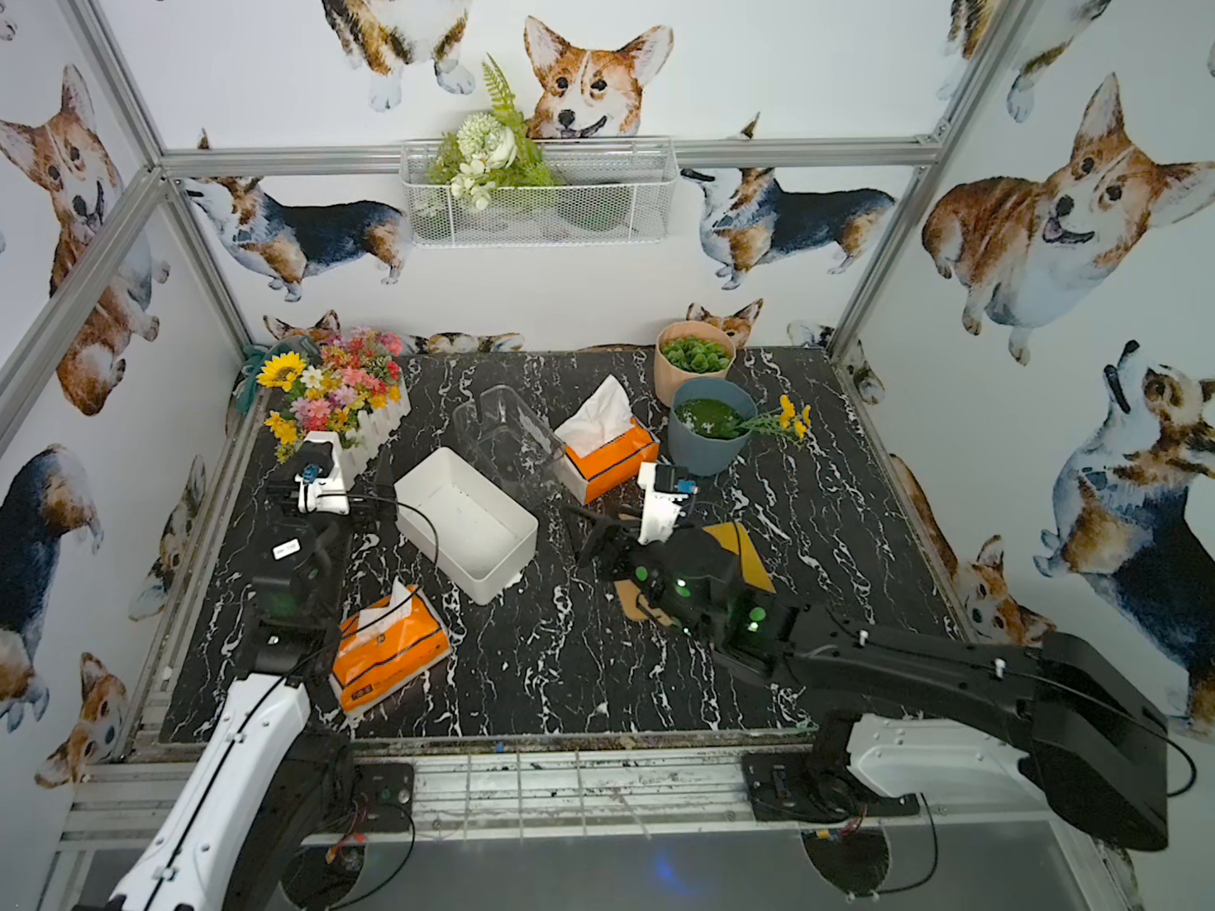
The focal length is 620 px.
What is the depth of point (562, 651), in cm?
86.9
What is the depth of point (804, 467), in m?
1.066
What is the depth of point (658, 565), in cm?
66.7
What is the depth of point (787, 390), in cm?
118.7
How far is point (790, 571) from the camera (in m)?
0.946
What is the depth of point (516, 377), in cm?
120.6
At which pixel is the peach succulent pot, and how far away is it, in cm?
(683, 351), 106.8 cm
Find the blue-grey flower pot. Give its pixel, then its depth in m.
(711, 421), 1.037 m
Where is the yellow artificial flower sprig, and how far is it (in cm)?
(790, 420), 93.4 cm
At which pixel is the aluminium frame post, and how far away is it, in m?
(874, 293), 1.139 m
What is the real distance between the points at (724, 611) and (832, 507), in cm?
53.1
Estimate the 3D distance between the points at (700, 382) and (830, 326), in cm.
39.6
